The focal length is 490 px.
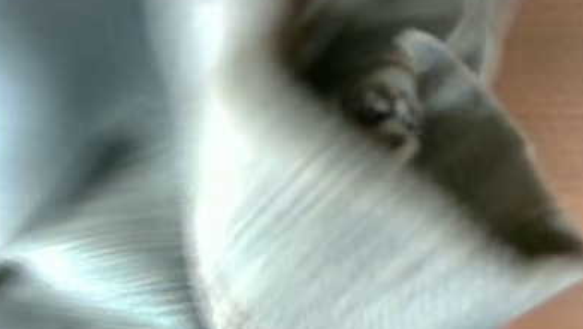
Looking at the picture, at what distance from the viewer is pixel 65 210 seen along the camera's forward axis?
0.148 meters

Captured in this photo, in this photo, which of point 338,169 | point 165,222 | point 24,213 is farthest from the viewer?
point 24,213

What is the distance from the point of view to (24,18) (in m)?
0.138

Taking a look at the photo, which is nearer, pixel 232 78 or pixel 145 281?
pixel 232 78

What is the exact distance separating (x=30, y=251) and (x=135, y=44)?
0.080 metres

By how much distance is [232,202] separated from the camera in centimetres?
10.0

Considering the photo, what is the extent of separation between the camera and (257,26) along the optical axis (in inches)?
3.81

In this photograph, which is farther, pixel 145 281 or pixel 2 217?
pixel 2 217

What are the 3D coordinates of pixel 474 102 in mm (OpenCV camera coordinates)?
(40, -14, 106)

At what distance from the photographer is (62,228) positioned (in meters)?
0.148

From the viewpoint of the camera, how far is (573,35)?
0.331ft

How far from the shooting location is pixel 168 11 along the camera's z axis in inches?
4.55

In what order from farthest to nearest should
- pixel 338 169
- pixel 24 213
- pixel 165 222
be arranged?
pixel 24 213, pixel 165 222, pixel 338 169

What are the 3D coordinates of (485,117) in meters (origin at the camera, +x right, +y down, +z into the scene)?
(0.043, -0.010, 0.107)

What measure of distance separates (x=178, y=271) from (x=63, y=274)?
0.153ft

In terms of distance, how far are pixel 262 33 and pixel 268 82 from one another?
1.0 centimetres

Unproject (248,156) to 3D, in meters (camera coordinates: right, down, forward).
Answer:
(-0.009, -0.002, 0.098)

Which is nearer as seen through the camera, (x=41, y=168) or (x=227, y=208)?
(x=227, y=208)

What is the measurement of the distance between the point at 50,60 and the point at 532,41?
0.126 metres

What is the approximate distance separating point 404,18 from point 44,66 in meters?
0.102

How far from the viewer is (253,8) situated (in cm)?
9.7

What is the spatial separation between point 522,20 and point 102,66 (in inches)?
4.13

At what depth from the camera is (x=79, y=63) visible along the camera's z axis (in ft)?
0.440
